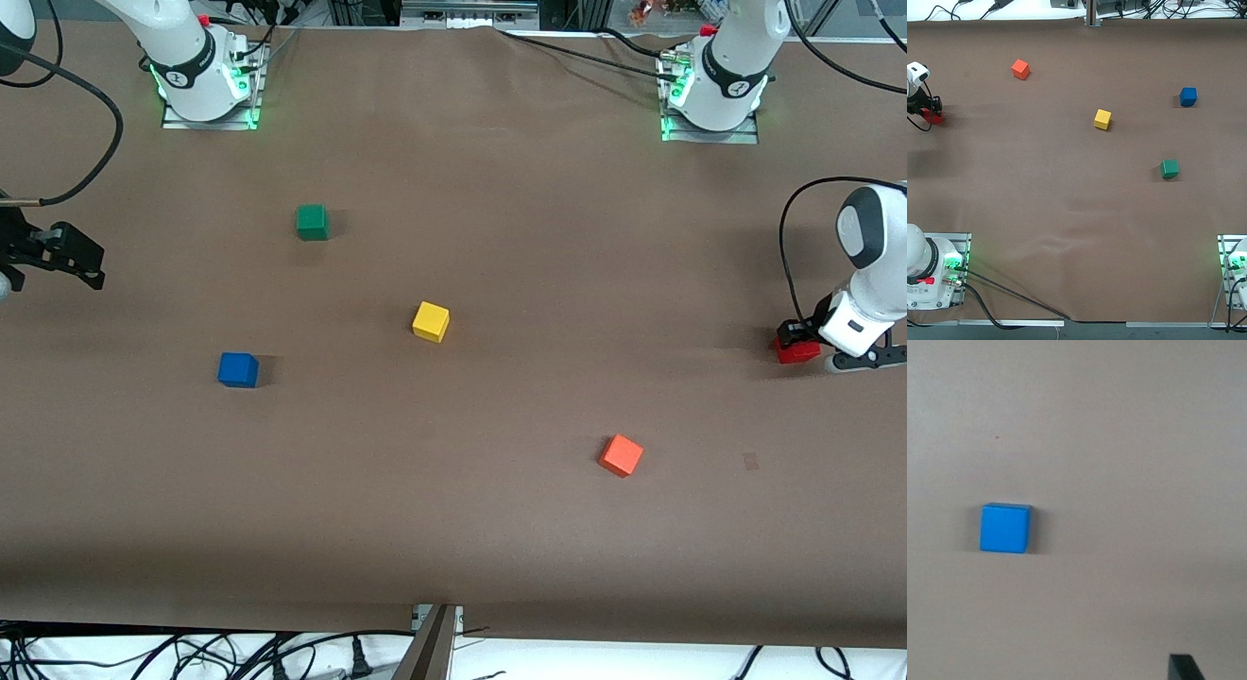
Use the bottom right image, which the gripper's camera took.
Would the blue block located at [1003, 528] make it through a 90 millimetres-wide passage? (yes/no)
Yes.
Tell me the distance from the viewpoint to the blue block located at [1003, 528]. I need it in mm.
506 millimetres.
